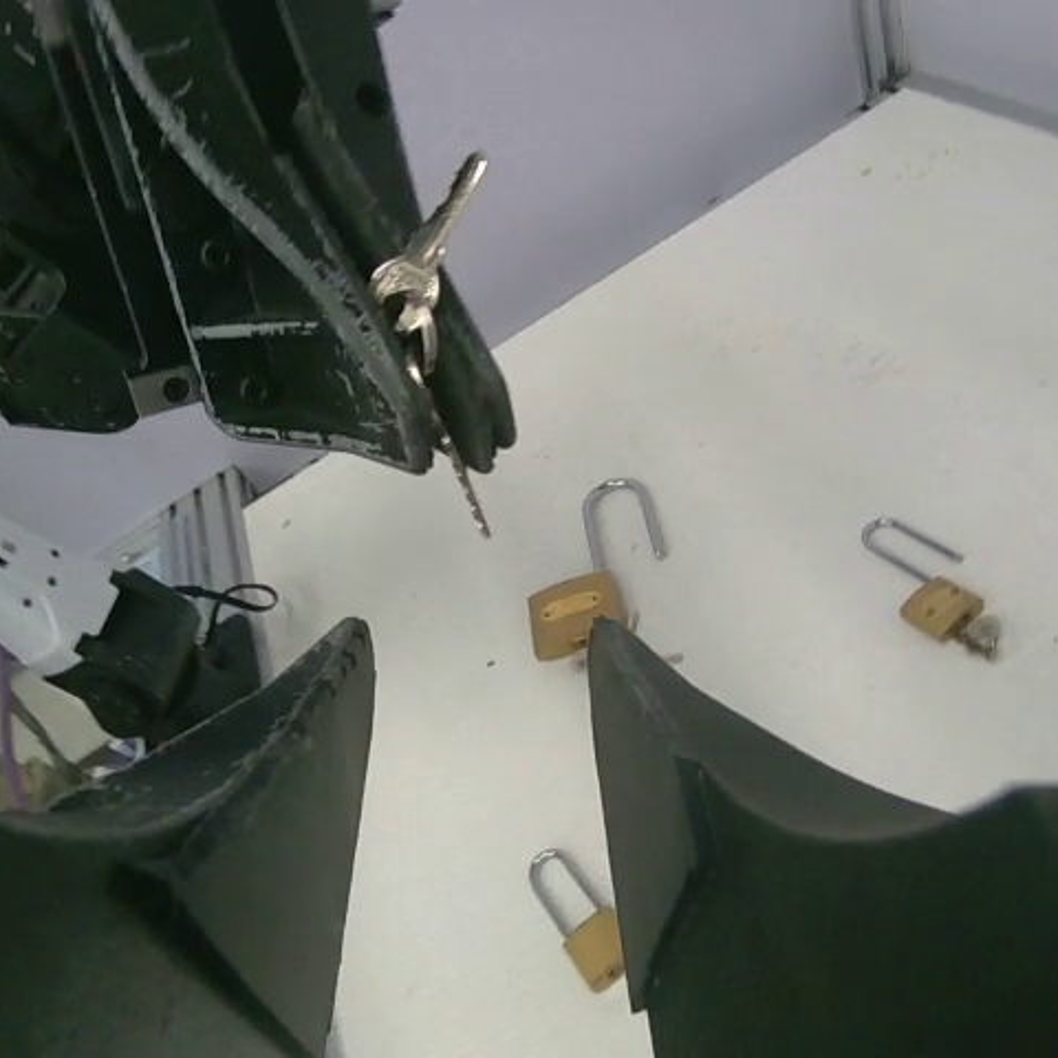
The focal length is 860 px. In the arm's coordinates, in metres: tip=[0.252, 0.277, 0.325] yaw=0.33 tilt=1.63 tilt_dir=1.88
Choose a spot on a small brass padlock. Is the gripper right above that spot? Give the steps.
Small brass padlock: at (944, 611)
Going straight down, the gripper lands at: (789, 1039)
Error right in the picture: about 0.119 m
Error up in the picture: about 0.176 m
Picture right, in the arm's axes = (cos(yaw), sin(yaw)) = (cos(0.33), sin(0.33)) = (0.946, 0.324)
Picture up, in the arm's axes = (-sin(yaw), cos(yaw)) = (-0.324, 0.946)
Move = error right * picture right + error up * picture up = 0.119 * (0.946, 0.324) + 0.176 * (-0.324, 0.946) = (0.056, 0.205) m
Target = tip + move = (0.252, 0.277) + (0.056, 0.205) = (0.308, 0.482) m
Distance to move = sqrt(0.056^2 + 0.205^2) = 0.213 m
Lined up (within 0.02 m)? 0.213 >= 0.02, so no
